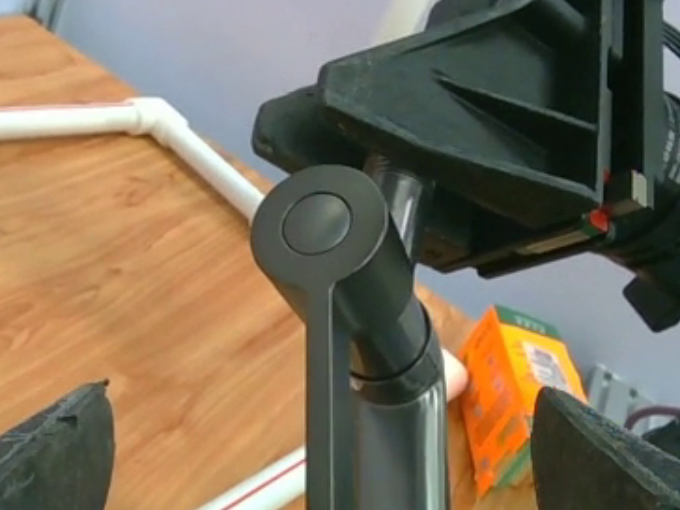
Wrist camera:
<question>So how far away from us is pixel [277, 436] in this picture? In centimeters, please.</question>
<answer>about 53.6 cm</answer>
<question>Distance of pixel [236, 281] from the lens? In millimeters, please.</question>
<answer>about 661 mm</answer>
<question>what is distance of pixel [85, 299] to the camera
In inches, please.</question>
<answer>about 21.9 in</answer>
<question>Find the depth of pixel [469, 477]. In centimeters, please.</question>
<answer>about 59.2 cm</answer>
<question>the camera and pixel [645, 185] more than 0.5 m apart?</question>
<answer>no</answer>
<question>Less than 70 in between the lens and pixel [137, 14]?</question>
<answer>yes</answer>
